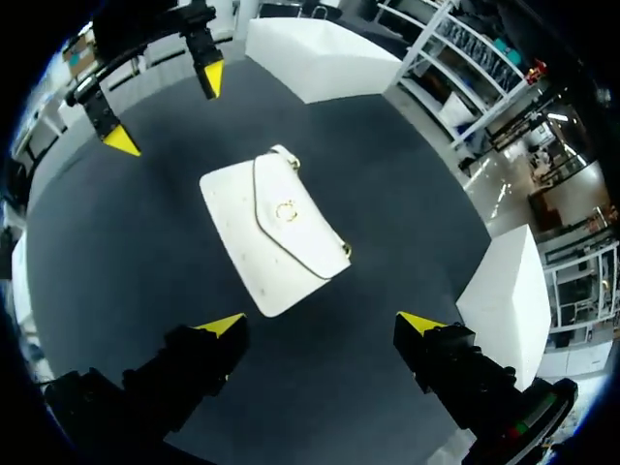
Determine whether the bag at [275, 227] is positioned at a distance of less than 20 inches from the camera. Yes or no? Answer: Yes.
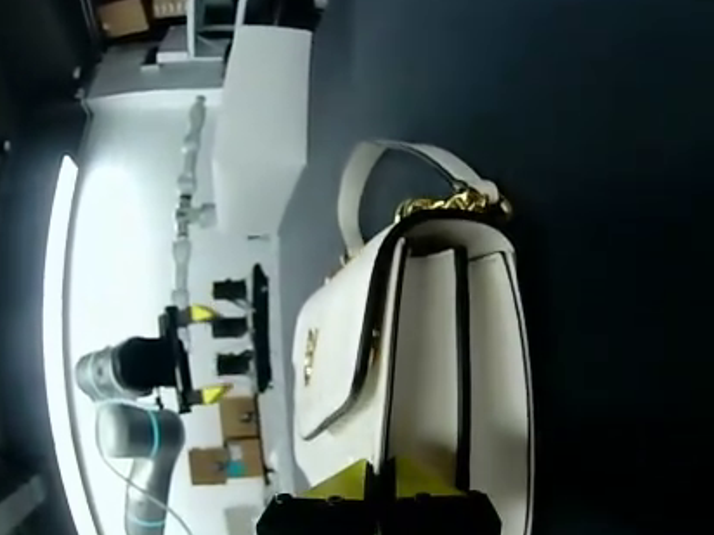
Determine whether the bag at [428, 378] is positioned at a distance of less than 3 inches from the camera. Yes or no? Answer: No.
